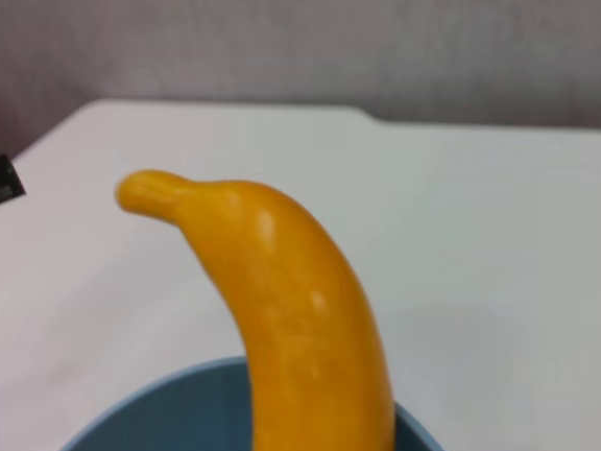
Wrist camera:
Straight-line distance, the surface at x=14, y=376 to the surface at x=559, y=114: 0.465 m.
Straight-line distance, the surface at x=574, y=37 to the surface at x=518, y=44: 0.043 m.
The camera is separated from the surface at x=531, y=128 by 0.547 m.
